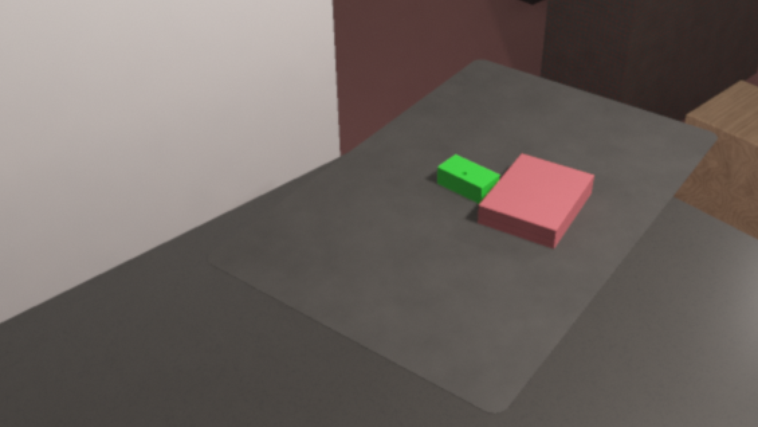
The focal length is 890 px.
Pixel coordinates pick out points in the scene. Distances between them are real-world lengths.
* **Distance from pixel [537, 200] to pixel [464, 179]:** 9.7 cm
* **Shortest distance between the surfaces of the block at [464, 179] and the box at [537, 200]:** 0.6 cm
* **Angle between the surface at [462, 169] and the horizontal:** 2°
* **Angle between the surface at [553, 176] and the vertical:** 90°
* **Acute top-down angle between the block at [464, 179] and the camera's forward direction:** 47°
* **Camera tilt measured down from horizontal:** 38°
